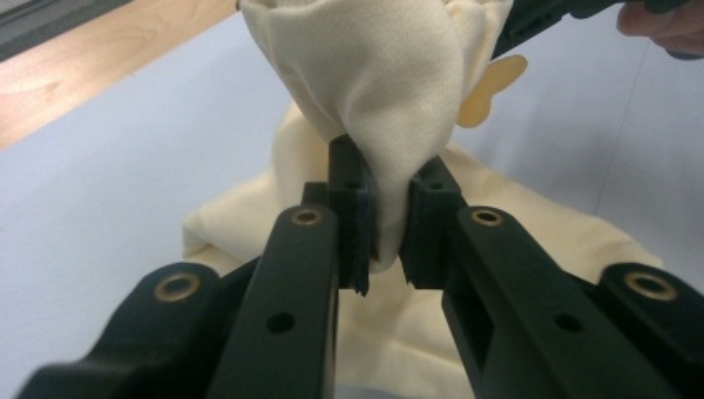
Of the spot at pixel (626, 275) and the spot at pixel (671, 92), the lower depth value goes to the spot at pixel (626, 275).
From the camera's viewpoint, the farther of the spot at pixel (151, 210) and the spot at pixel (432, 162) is the spot at pixel (151, 210).
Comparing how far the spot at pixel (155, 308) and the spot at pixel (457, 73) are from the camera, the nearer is the spot at pixel (155, 308).
